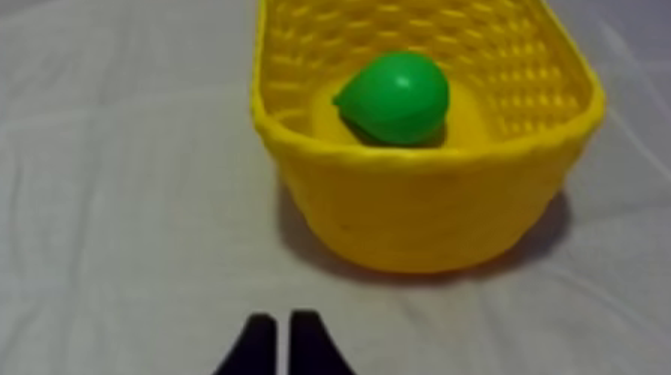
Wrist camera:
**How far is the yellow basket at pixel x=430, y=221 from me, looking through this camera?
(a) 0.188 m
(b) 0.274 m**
(b) 0.274 m

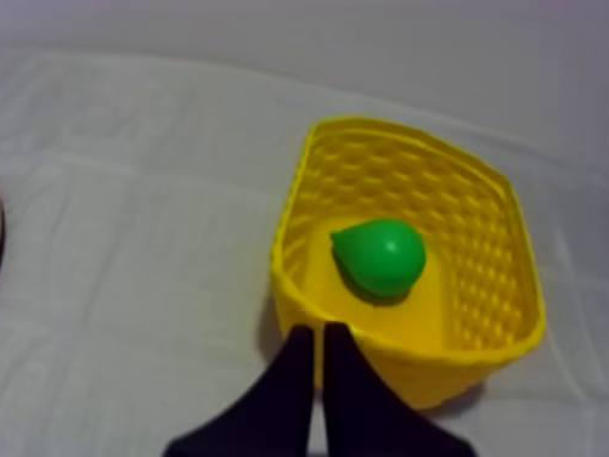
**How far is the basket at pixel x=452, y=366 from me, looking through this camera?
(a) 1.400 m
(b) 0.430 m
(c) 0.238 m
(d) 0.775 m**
(c) 0.238 m

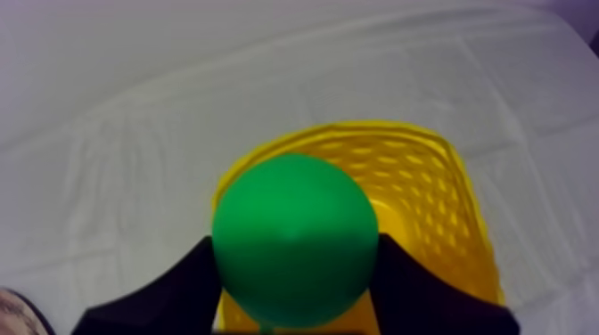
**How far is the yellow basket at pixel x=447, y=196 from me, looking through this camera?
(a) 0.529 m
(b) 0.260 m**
(b) 0.260 m

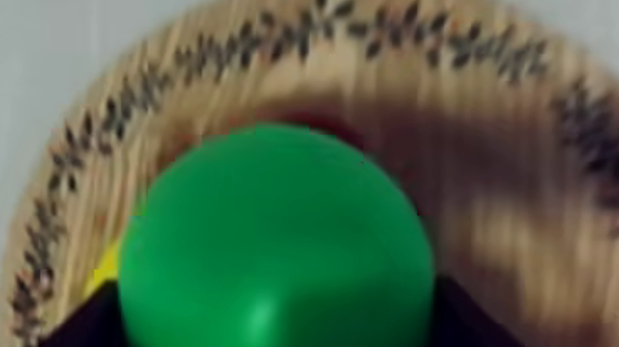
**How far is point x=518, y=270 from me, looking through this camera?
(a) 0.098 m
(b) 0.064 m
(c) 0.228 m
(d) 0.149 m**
(c) 0.228 m

